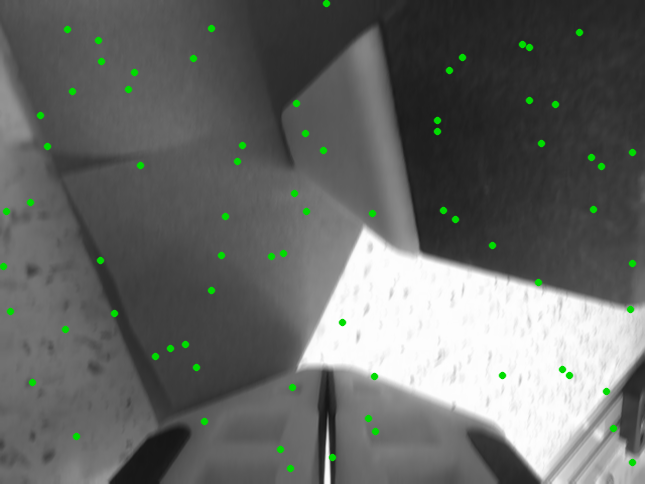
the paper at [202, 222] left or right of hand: Left
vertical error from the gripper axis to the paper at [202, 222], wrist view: 4 cm up
